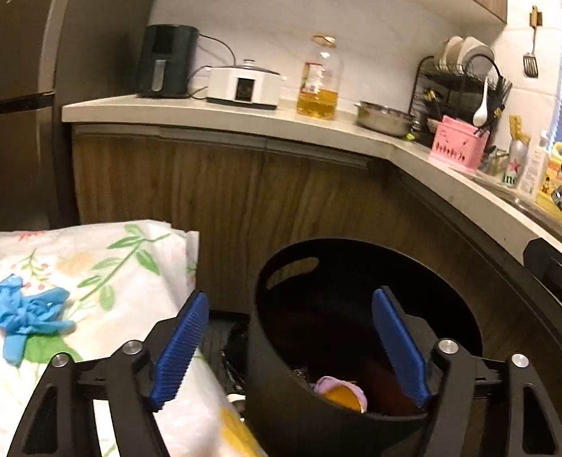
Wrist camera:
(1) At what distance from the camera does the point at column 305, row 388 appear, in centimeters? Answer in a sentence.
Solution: The camera is 14.1 centimeters from the point at column 305, row 388.
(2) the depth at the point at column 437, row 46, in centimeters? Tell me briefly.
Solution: Somewhere near 100.5 centimeters.
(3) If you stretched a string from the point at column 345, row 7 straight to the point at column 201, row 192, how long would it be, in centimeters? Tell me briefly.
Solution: Best guess: 106.0 centimeters.
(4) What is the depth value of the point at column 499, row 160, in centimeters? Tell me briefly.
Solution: Close to 79.9 centimeters.
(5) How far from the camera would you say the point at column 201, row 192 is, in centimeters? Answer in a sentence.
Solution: The camera is 74.7 centimeters from the point at column 201, row 192.
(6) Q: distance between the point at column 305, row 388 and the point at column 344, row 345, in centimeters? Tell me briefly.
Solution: Roughly 26.7 centimeters.
